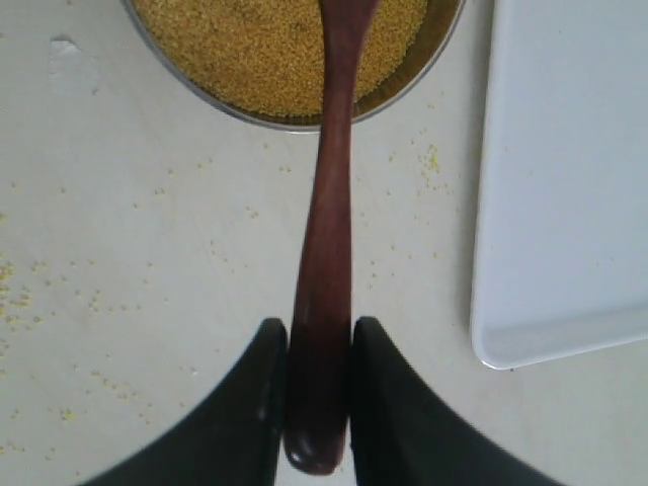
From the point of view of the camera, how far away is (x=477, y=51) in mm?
288

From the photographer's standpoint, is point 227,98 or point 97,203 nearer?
point 227,98

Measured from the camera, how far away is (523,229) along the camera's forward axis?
0.328 meters

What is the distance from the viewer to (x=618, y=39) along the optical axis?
31.9 cm

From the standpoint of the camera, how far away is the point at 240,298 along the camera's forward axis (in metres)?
0.273

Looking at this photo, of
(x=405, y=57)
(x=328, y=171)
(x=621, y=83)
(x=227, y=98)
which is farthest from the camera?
(x=621, y=83)

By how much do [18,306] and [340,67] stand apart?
0.664 ft

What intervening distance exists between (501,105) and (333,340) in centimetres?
23.9

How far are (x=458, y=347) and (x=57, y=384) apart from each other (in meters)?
0.237

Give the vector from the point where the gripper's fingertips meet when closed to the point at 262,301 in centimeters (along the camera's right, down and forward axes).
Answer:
(-3.2, 1.2, 15.7)

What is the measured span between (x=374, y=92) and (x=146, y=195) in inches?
4.70

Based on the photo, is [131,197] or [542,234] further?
[542,234]

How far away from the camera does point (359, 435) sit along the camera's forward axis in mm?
97

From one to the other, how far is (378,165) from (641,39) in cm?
20.0

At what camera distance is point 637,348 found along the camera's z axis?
39.8 cm

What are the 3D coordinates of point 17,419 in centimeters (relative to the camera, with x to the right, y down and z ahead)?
(-14.9, 9.7, 24.7)

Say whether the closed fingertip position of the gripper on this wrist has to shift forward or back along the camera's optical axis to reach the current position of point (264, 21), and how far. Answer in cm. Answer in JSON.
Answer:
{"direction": "forward", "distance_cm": 8.4}

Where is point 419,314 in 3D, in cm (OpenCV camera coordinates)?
(6.2, 5.9, 31.7)

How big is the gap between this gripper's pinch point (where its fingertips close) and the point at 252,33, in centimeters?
13.7

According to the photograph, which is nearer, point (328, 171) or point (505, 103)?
point (328, 171)

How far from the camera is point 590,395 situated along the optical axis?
390 mm

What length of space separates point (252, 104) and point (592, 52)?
0.233 metres

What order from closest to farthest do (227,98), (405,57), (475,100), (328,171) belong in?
(328,171) < (227,98) < (405,57) < (475,100)

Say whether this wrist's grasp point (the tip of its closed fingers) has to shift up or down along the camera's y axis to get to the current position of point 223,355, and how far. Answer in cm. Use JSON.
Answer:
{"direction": "down", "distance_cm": 4.2}

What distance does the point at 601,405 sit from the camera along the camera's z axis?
398mm

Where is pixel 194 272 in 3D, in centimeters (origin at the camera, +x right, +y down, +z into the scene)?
(-6.6, 2.6, 26.0)

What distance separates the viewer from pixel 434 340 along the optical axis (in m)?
0.326
